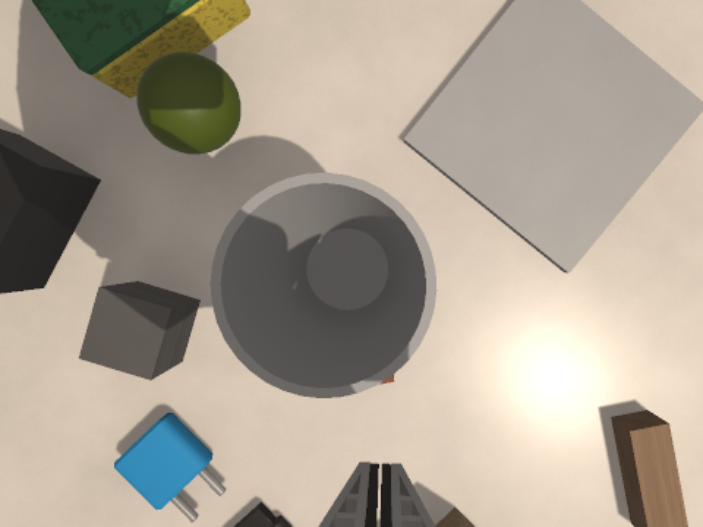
Distance (the plug at (167, 464), the ball at (188, 103)): 0.164 metres
d(the block at (649, 470), the cup at (322, 284)): 0.175 metres
spatial distance the tile at (554, 125) to the cube at (139, 328): 0.209 metres
viewer distance to the cup at (322, 284): 0.230 metres
the point at (377, 322) distance from lens: 0.188 metres
